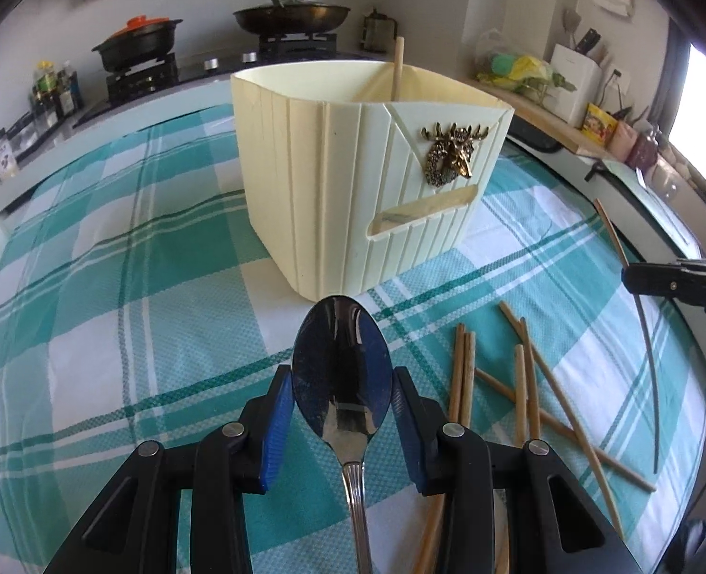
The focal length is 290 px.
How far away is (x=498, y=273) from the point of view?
0.221 metres

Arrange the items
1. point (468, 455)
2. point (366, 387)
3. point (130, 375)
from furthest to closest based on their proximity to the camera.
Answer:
1. point (130, 375)
2. point (366, 387)
3. point (468, 455)

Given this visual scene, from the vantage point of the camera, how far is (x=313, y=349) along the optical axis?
110 millimetres

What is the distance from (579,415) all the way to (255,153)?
0.273 metres

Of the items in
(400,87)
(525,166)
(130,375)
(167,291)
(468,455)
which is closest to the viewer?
(468,455)

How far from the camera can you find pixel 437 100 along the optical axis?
0.193 metres

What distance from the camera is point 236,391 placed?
0.470 feet

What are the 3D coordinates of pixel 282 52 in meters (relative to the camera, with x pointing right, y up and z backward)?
(-0.175, 0.616, -0.569)

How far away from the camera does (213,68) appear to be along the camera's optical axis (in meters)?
0.450

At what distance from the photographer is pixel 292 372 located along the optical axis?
109 mm

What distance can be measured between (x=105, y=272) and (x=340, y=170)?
0.707ft

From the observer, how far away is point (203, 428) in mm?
127

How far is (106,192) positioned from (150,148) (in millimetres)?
113

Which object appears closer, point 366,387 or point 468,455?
point 468,455

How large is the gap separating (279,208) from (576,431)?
234mm

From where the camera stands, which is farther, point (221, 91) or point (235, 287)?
point (221, 91)

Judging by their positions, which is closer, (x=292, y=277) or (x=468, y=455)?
(x=468, y=455)

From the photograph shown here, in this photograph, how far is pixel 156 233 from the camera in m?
0.212

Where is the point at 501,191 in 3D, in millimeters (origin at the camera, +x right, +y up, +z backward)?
(178, 116, -307)

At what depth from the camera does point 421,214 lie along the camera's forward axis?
0.168 metres

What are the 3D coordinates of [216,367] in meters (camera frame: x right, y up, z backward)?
(-0.078, -0.046, -0.151)
